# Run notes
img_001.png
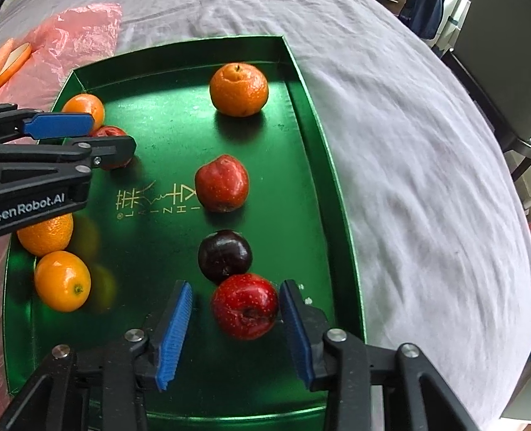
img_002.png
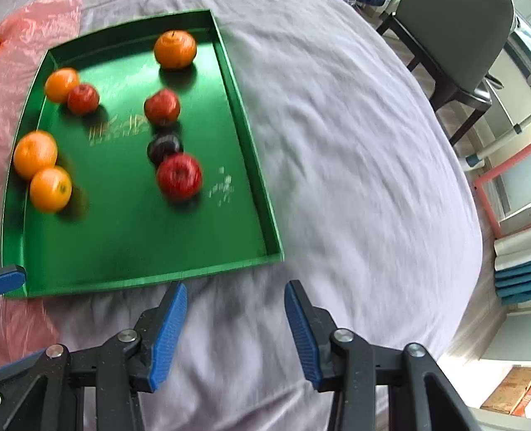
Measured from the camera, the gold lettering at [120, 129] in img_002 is 195 mm away.
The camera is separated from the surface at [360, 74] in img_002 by 258 mm.
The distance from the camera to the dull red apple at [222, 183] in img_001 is 137 mm.
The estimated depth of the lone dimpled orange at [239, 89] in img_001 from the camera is 163 mm.
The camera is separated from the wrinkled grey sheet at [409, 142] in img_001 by 187 mm.
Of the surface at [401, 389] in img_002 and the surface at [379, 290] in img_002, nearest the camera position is the surface at [401, 389] in img_002.
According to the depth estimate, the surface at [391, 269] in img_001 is 146 mm from the camera.
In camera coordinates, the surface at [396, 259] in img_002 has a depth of 196 mm.
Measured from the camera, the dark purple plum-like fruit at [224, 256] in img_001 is 128 mm away.
